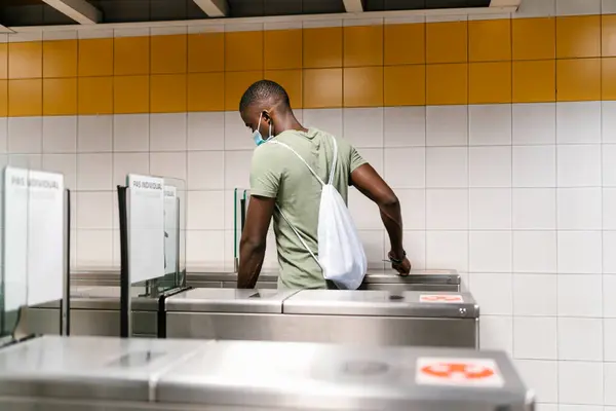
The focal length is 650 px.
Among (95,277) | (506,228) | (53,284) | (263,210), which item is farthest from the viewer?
(506,228)

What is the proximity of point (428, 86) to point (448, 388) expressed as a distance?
10.2 feet

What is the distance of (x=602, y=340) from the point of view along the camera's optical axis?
376 cm

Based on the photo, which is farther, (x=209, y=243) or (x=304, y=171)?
(x=209, y=243)

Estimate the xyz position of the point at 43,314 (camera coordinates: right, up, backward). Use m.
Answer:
(-0.61, -0.25, -1.51)

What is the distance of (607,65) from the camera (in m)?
3.77

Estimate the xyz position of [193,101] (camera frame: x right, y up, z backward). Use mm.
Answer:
(-729, 663, -4156)

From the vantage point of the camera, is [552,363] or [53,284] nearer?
[53,284]

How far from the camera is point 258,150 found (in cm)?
242

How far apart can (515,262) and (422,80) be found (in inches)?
47.7

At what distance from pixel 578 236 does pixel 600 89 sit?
2.82ft

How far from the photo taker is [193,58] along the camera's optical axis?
13.6 ft

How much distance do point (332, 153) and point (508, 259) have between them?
1.77m

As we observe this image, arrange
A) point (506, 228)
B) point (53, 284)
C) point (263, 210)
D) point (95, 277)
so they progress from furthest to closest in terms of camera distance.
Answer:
point (506, 228), point (95, 277), point (263, 210), point (53, 284)

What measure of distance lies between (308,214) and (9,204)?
4.26ft

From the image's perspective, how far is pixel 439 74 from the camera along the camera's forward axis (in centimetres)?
391

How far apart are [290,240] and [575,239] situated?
2088 mm

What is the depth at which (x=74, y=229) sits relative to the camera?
4238mm

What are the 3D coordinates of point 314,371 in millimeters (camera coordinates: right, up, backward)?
(11, -280, -1104)

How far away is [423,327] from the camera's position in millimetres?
1865

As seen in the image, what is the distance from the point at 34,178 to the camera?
4.50 feet

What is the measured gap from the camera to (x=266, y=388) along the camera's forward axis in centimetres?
104

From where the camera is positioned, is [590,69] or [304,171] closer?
[304,171]
